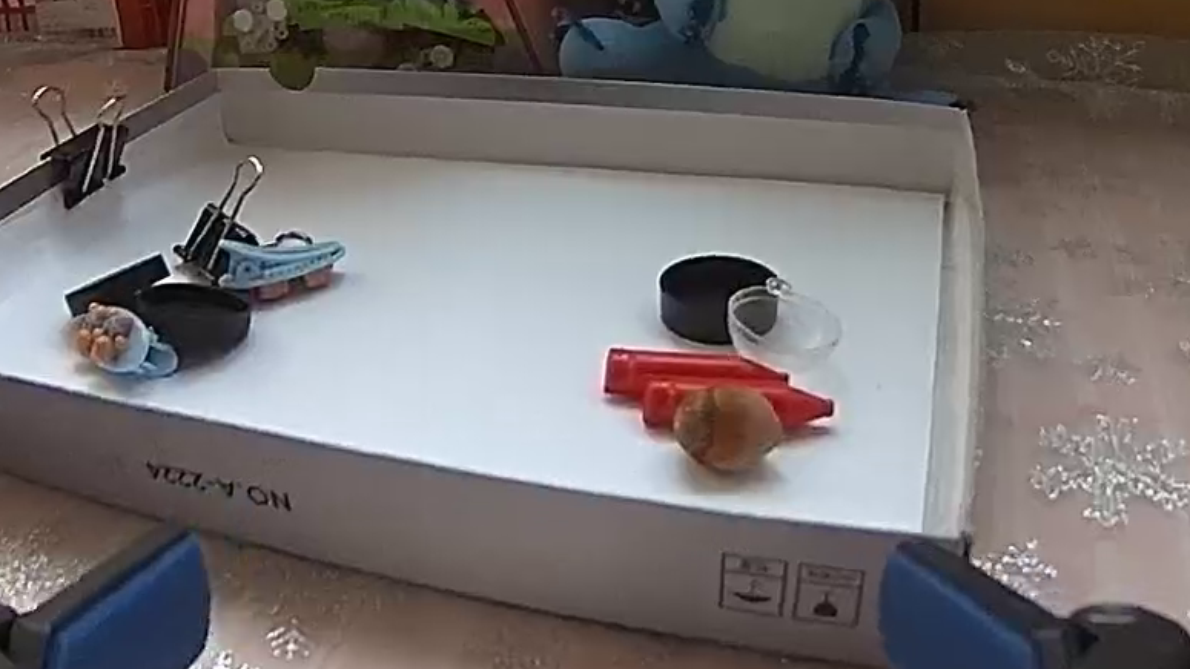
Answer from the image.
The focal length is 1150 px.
Locate a black cap and estimate the distance from the camera (metres). Write "null" for anything that's not in the picture.
(x=711, y=295), 0.315 metres
